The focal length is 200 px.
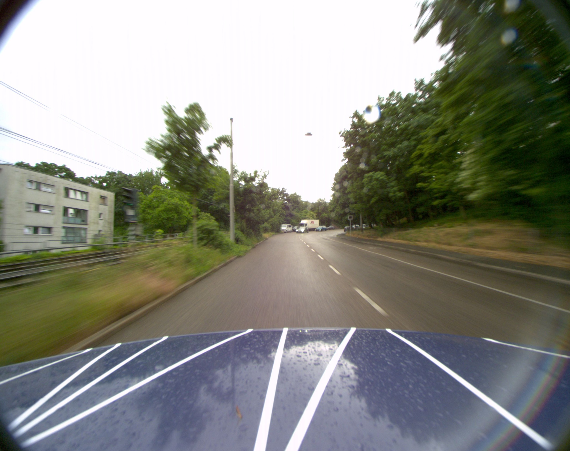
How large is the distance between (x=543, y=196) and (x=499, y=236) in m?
4.14

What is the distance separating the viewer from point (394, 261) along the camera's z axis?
9.70 meters

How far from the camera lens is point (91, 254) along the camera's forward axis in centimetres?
1371

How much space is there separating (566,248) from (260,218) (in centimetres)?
1836

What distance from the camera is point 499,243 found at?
30.1 feet

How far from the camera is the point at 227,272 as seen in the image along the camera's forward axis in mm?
7629

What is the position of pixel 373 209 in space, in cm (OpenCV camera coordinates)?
(888, -184, 2033)

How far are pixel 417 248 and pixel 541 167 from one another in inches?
305

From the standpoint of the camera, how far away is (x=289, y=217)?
204 feet

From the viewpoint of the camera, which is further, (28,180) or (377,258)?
(28,180)

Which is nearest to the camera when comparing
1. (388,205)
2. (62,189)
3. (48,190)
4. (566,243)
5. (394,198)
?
(566,243)

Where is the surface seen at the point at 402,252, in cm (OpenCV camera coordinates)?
(743, 156, 1281)

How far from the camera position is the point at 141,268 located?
19.0ft

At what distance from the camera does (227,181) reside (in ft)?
50.5

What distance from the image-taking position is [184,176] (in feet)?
25.8

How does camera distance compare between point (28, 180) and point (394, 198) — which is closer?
point (394, 198)

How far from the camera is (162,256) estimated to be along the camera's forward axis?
6.77m

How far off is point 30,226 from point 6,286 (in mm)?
27017

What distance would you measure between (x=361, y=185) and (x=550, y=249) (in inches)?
564

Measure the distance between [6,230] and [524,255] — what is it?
4154 cm

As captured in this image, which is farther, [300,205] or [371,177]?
[300,205]

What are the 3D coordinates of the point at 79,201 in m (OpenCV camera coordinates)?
(-29.96, -3.78, 28.96)

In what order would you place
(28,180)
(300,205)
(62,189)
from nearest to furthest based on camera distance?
(28,180) → (62,189) → (300,205)
